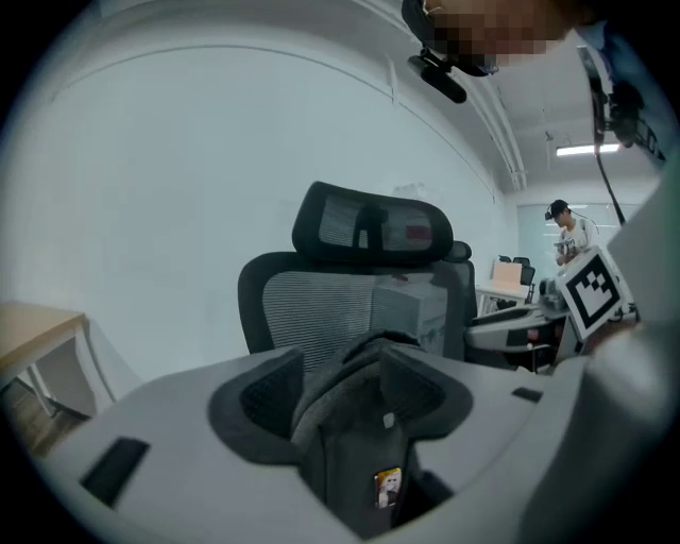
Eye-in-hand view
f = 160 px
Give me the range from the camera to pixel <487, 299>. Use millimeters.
1203
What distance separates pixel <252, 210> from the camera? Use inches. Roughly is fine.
20
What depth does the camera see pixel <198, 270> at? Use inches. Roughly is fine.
17
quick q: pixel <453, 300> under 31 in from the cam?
yes
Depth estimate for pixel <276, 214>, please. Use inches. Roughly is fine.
21
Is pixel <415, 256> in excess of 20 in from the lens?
no
